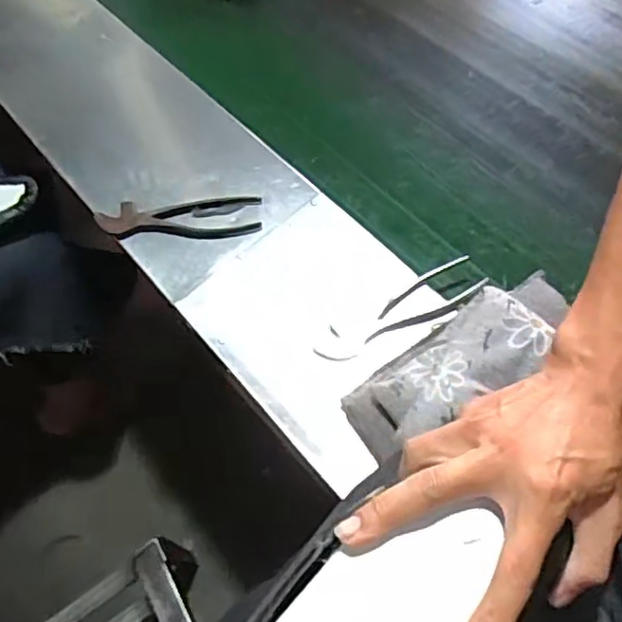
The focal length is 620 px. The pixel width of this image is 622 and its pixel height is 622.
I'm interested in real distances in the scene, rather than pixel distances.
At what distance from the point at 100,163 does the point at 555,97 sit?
2.047ft

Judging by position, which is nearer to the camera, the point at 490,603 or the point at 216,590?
the point at 490,603

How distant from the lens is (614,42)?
863mm

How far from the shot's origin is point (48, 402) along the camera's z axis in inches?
47.65

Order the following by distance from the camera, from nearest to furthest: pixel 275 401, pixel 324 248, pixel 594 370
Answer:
pixel 594 370 → pixel 275 401 → pixel 324 248

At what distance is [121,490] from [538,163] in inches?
39.52

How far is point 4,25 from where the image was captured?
976 mm

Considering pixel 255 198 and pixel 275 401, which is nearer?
pixel 275 401

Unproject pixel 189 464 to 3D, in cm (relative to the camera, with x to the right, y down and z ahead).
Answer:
(-24.8, 30.3, 131.4)

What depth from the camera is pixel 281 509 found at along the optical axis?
1286mm

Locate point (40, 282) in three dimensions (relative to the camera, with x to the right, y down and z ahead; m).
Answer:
(-0.425, -0.050, 0.975)

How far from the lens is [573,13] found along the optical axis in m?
0.905

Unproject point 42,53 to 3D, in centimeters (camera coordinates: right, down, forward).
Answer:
(-41.3, -39.6, 90.5)

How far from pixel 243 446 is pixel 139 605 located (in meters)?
0.381

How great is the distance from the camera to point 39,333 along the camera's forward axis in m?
0.983

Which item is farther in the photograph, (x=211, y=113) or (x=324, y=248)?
(x=211, y=113)

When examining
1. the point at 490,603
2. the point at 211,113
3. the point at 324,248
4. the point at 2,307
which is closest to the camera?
the point at 490,603

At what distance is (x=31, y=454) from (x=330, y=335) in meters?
0.844

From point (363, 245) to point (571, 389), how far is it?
37.1 centimetres

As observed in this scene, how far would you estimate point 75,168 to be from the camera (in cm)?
77.6

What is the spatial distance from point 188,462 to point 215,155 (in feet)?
2.418

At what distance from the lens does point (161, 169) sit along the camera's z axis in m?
0.780

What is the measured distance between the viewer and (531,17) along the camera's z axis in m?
0.912
